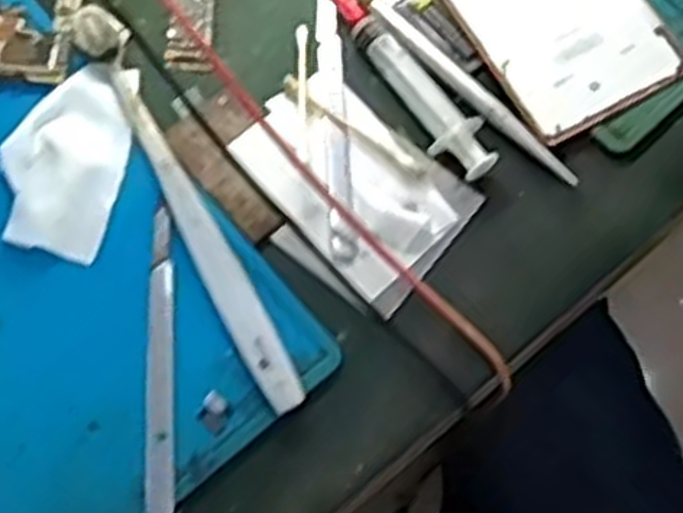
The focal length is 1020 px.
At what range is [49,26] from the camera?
428 millimetres

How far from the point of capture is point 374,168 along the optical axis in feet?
1.343

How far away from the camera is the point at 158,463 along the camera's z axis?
0.371 meters

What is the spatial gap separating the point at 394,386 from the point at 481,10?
166 mm

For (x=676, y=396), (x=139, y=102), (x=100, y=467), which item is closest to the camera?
(x=100, y=467)

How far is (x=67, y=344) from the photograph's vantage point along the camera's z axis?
1.269ft

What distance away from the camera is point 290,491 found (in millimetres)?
371

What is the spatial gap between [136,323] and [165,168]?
0.062m

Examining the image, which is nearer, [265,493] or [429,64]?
[265,493]

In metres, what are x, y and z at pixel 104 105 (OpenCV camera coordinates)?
(-0.096, -0.061, 0.415)

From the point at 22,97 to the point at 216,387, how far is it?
14.6 centimetres

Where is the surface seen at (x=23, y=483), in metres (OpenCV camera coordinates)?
(-0.114, 0.082, 0.366)

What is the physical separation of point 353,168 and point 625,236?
0.369 feet

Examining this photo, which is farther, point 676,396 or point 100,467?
point 676,396

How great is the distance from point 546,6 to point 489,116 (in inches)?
2.29

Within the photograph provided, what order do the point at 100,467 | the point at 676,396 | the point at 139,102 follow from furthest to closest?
the point at 676,396
the point at 139,102
the point at 100,467

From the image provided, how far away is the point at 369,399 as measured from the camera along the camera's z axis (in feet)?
1.249

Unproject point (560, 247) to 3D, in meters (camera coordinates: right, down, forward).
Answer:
(0.087, -0.004, 0.409)

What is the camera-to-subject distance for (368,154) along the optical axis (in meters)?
0.411

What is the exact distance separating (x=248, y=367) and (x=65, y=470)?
0.248ft

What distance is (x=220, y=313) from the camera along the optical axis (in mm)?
385

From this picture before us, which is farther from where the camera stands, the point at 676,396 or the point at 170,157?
the point at 676,396

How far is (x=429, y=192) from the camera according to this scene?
40.7cm
